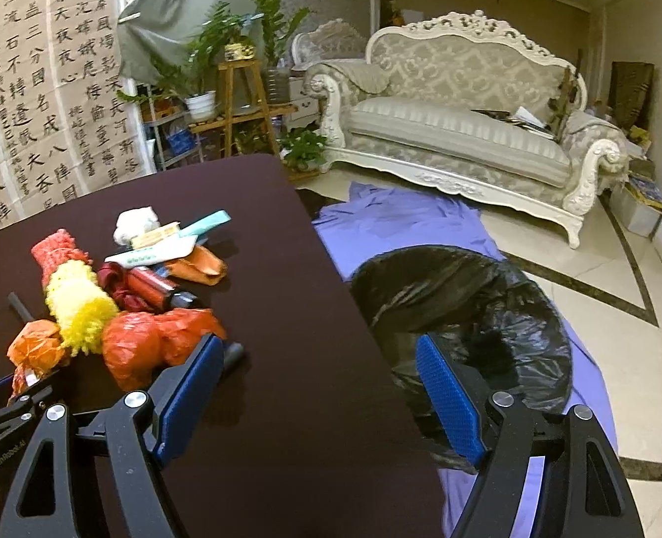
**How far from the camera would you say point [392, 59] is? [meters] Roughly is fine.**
1.8

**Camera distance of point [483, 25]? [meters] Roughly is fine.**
1.4

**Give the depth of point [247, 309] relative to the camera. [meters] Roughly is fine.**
0.2

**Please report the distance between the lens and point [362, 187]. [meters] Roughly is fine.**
1.7

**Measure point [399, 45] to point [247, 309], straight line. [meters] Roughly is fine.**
2.3

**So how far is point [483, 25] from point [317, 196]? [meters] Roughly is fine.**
1.8

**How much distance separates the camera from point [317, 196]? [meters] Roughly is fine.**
1.6

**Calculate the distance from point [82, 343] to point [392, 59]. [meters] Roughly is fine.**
2.3

